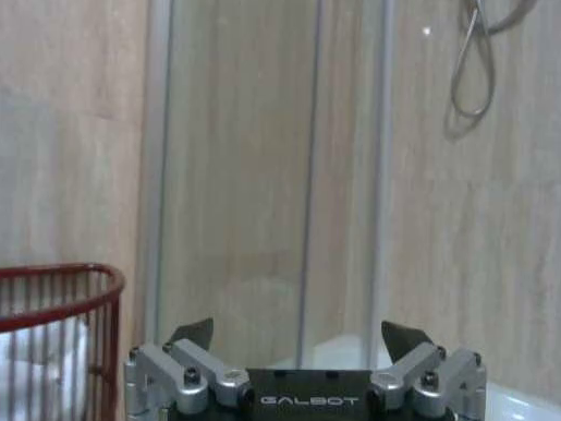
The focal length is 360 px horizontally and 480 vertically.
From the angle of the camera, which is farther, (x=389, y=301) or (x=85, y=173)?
(x=389, y=301)

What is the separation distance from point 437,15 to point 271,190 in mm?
756

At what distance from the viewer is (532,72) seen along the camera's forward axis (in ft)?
3.33

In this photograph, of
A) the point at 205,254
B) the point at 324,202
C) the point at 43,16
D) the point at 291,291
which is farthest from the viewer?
the point at 324,202

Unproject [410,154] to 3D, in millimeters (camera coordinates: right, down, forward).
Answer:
(440, -143, 1209)

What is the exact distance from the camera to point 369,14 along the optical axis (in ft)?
4.32

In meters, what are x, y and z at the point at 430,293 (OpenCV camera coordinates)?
(0.487, 0.204, 1.150)

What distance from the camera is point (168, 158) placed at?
70.7 cm

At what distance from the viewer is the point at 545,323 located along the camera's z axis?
3.161 ft

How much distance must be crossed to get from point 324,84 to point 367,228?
16.63 inches

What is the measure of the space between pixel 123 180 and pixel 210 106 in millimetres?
218

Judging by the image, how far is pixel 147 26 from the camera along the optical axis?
0.69 metres

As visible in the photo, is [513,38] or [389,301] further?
[389,301]

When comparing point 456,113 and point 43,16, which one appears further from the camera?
point 456,113

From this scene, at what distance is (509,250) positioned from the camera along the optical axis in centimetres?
102.5

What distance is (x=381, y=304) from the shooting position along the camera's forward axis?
1247 mm

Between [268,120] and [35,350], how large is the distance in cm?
60.5

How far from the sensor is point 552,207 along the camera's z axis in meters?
0.97

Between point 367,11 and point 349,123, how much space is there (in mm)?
336

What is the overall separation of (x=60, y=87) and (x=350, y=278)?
101.1 centimetres

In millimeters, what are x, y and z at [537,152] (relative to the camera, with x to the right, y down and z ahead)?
(726, -123, 998)

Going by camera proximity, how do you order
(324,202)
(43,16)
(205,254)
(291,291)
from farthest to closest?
(324,202)
(291,291)
(205,254)
(43,16)

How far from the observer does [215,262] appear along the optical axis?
2.620 ft
